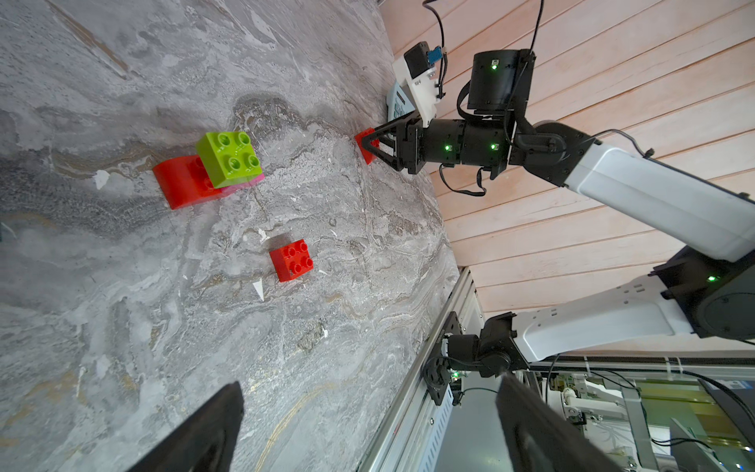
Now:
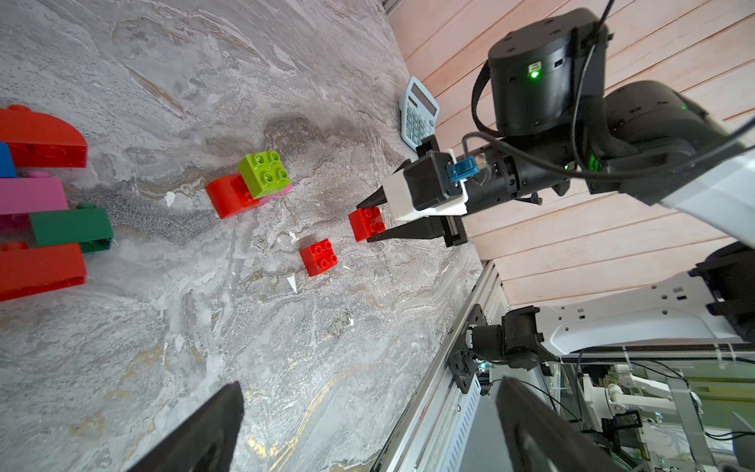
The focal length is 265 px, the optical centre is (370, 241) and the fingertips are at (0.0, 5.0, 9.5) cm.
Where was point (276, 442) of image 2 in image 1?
out of view
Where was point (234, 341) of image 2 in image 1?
[181, 361]
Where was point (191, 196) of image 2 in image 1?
[132, 177]
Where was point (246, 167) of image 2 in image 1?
[206, 148]
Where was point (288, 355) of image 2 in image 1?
[249, 375]
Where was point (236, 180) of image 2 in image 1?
[193, 163]
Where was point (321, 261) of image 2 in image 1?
[294, 265]
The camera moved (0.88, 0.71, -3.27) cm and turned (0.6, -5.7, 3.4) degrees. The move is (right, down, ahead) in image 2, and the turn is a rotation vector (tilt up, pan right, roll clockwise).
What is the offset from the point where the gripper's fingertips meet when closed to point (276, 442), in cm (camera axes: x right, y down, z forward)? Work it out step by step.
Same point in image 1: out of view, so can't triangulate
Estimated depth: about 23.4 cm
Right of the camera: about -8.3 cm
Down from the camera: about 16.6 cm
Offset = (right, down, depth) - fingertips = (-8.3, 16.6, 23.4) - (0.0, 5.0, 9.5) = (-8.3, 11.6, 13.9) cm
Is that point where the fingertips would close? no
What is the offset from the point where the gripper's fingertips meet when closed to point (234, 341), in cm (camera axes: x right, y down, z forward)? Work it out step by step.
Same point in image 1: (181, 361)
Lens distortion: small
Corrected for the turn = (181, 361) rotated by (-0.6, 5.7, -3.4) degrees = (224, 367)
Disparity in y = 367 - 341 = 26 px
Pixels from centre = 367 - 241 = 126 px
Depth = (focal length * move down - pixels from centre * move ahead) / disparity = (265 * 0.71 - 126 * (-3.27)) / 26 = (188.15 - (-412.02)) / 26 = 600.17 / 26 = 23.1 cm
Right of the camera: about -11.9 cm
Down from the camera: about 8.1 cm
Offset = (right, down, depth) - fingertips = (-11.9, 8.1, 23.1) - (0.0, 5.0, 9.5) = (-11.9, 3.1, 13.6) cm
Is that point where the fingertips would close? no
